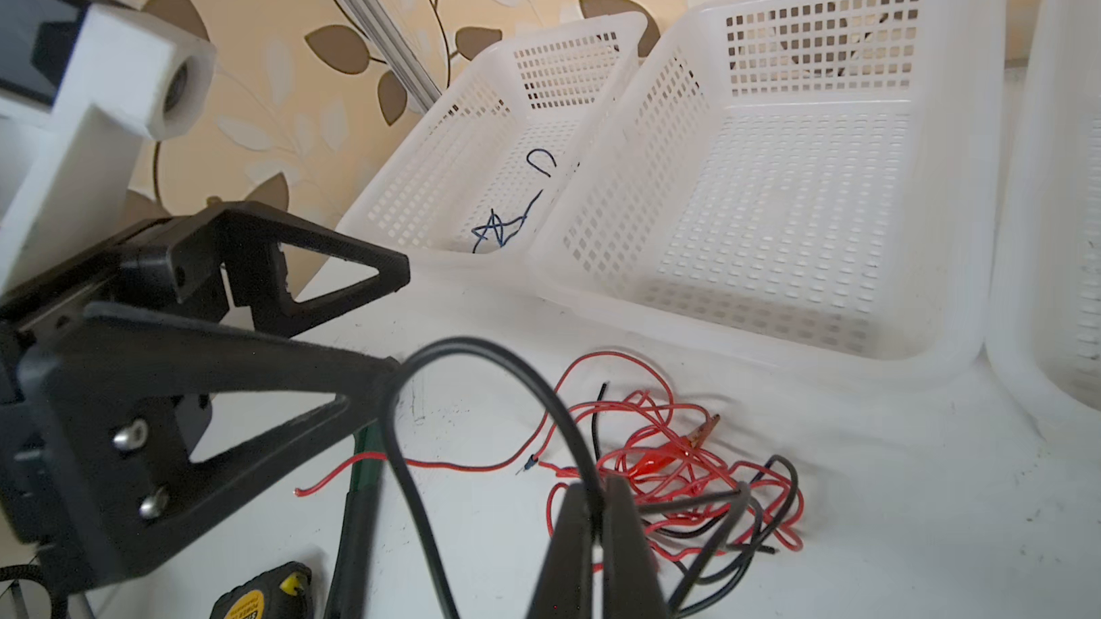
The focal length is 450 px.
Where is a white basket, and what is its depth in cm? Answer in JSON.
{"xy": [771, 223], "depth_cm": 39.3}
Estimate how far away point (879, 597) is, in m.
0.233
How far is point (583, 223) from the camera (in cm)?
36.6
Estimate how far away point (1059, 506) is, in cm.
22.7
